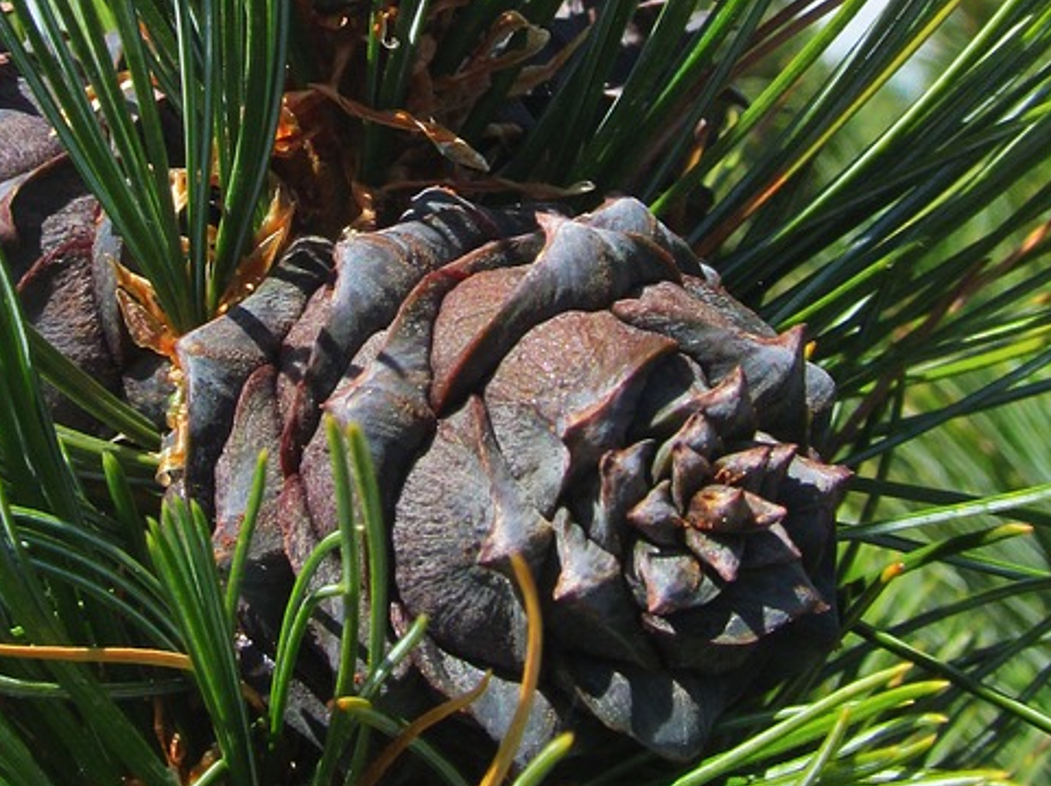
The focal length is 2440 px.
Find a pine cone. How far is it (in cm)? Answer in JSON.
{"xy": [536, 461], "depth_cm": 22.7}
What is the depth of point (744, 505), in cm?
22.5
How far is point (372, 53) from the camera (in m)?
0.24
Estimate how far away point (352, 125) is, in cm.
24.3
